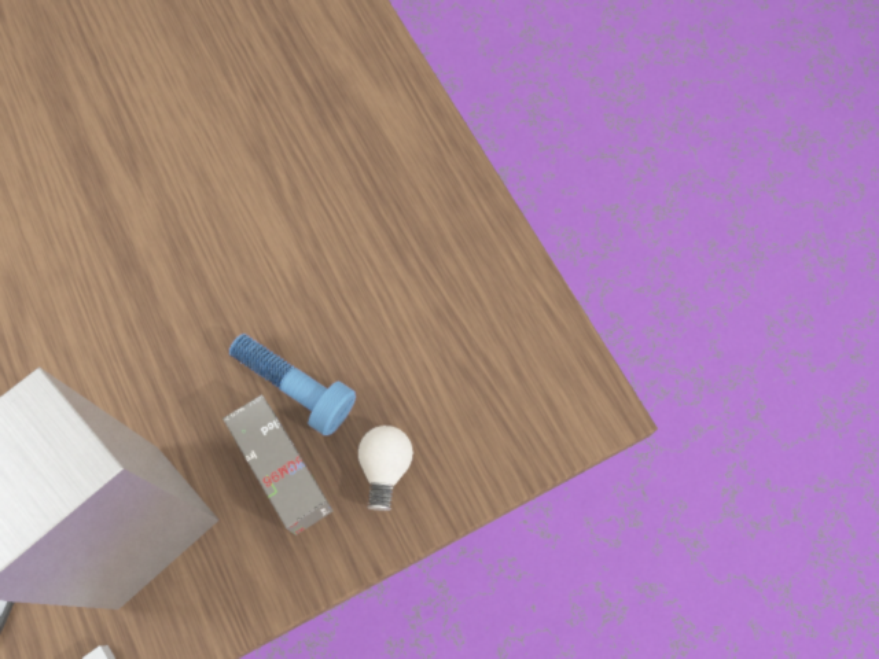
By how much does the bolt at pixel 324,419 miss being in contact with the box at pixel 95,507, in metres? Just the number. 0.082
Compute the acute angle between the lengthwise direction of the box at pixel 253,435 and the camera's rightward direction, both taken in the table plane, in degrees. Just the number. 57
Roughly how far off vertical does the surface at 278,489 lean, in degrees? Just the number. 90
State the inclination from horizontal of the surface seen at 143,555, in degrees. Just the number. 90
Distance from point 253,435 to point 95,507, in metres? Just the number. 0.159
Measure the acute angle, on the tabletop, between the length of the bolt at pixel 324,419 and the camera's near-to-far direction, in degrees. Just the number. 58
